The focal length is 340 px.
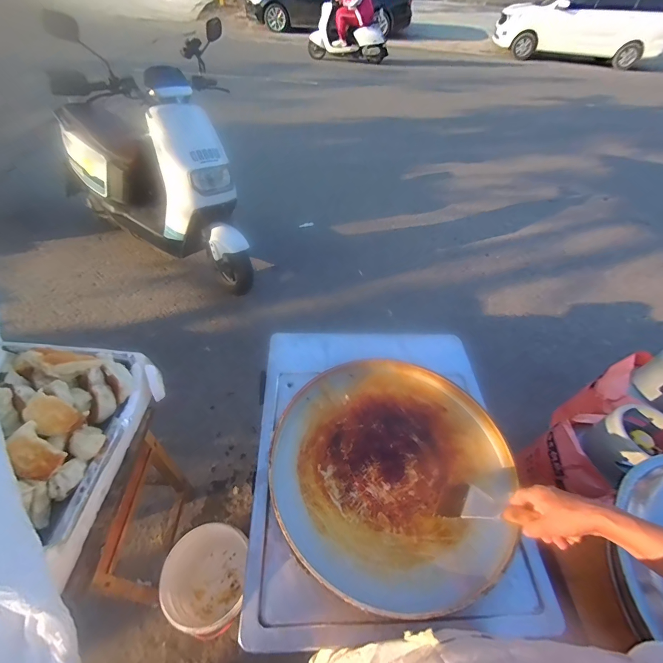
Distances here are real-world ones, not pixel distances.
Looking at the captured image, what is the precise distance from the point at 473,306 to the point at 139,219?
2119 millimetres

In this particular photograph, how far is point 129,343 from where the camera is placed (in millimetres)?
1827

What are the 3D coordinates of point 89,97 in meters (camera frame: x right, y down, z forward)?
(-1.328, -1.283, 1.864)

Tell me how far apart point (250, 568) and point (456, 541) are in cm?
42.3

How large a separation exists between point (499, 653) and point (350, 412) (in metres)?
0.571

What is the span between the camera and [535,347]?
77.57 inches

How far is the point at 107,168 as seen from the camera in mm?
2003

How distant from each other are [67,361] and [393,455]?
0.792m

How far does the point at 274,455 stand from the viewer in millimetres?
771

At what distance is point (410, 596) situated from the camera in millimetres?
633

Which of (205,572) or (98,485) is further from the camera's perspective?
(205,572)

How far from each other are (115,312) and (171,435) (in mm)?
933

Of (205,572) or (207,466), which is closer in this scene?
(205,572)

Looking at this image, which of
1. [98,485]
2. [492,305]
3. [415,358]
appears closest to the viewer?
[98,485]

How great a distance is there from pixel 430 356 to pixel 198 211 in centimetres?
149.1

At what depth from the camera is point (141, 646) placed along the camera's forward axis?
108.5 cm

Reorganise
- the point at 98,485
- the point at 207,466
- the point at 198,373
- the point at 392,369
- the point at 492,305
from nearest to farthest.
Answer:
the point at 98,485, the point at 392,369, the point at 207,466, the point at 198,373, the point at 492,305

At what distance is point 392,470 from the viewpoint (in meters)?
0.794

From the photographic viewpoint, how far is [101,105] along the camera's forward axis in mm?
1892

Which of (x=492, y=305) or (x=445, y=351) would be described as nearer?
(x=445, y=351)

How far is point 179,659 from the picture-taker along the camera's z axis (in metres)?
1.061

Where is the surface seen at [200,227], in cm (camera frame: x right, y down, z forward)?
(-74.4, -59.1, 193.4)

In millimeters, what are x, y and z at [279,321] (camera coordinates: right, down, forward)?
(-318, -59, 2094)
